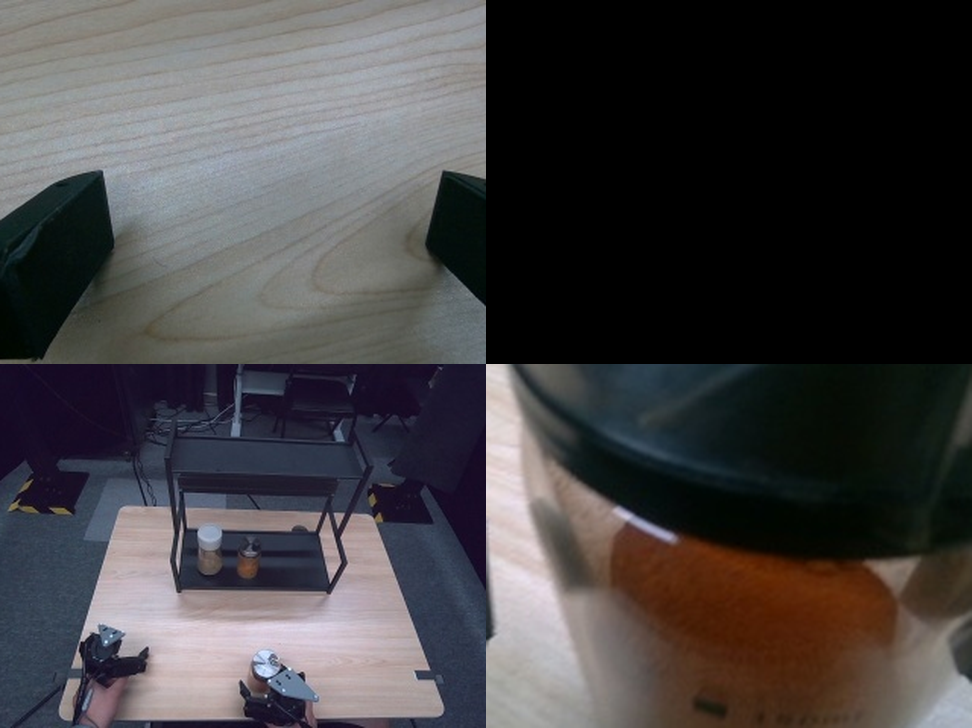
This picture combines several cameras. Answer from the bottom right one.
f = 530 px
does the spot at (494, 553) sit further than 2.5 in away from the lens yes
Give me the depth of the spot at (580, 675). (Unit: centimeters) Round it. 11
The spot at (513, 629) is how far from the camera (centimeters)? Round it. 11
